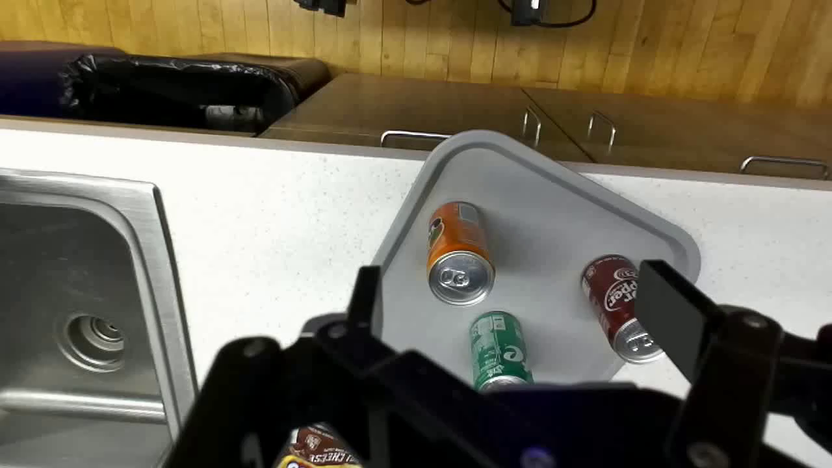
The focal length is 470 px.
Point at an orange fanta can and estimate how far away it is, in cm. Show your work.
Position in the image: (457, 233)
Edges: (427, 262), (487, 247)
Apparent span = √((487 - 427)² + (262 - 247)²) = 62 px
Physical span ≈ 5.1 cm
Depth = focal length × physical span / apparent span = 470 × 5.1 / 62 = 38.7 cm
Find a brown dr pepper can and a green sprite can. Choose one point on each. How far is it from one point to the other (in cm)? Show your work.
Brown dr pepper can: pixel (608, 293), depth ≈ 43.9 cm
Green sprite can: pixel (498, 348), depth ≈ 46.4 cm
Offset across the image ≈ 11.3 cm
Depth offset = 46.4 - 43.9 = 2.5 cm
Distance = √(offset across the image² + depth offset²) = √(11.3² + 2.5²) = 11.6 cm
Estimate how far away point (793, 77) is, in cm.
123.2
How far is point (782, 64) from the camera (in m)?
1.221
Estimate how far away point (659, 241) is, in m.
0.483
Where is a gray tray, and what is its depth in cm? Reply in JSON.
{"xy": [536, 243], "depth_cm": 48.9}
